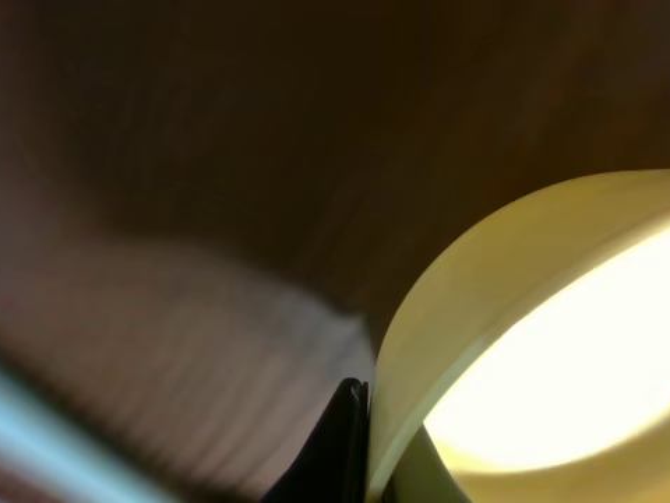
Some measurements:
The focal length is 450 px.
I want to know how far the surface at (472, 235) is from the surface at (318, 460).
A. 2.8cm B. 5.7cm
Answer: B. 5.7cm
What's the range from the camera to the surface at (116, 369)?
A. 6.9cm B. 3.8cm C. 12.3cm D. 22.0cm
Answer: C. 12.3cm
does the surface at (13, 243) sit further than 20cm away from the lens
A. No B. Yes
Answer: A. No
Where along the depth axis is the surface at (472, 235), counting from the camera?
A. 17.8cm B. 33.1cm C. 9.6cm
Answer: C. 9.6cm
